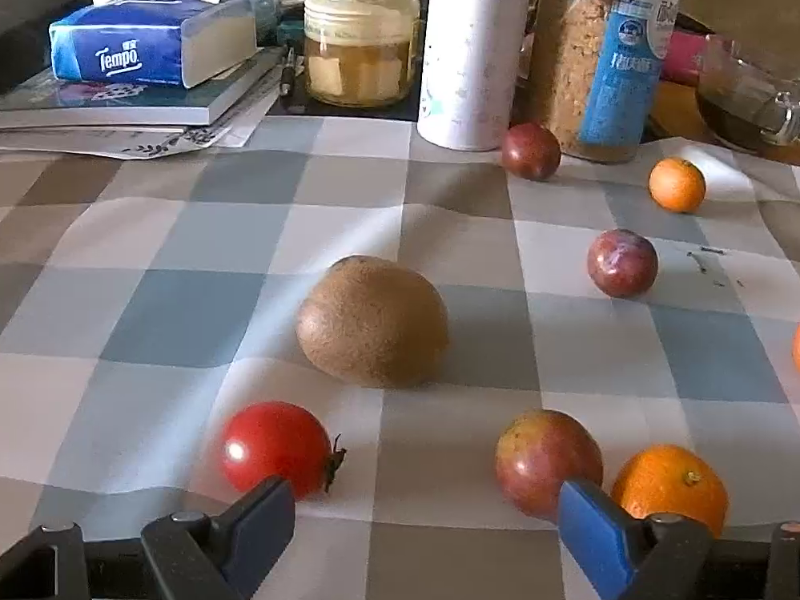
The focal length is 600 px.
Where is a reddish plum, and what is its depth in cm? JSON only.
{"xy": [548, 463], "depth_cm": 18.2}
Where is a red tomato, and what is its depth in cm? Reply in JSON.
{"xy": [275, 448], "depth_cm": 17.9}
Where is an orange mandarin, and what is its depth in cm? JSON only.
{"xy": [670, 491], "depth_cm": 17.5}
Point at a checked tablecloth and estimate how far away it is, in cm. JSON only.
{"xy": [26, 275], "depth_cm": 26.5}
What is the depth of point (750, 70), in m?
0.365
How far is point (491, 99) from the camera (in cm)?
36.9
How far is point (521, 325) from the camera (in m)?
0.270
